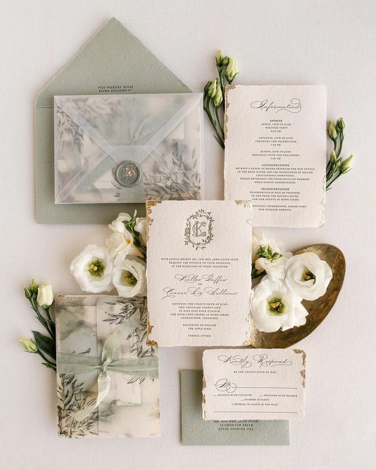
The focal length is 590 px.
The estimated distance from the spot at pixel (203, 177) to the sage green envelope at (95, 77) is 7.1 inches.
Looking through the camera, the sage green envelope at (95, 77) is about 28.8 inches away.
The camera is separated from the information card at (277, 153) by 28.5 inches.
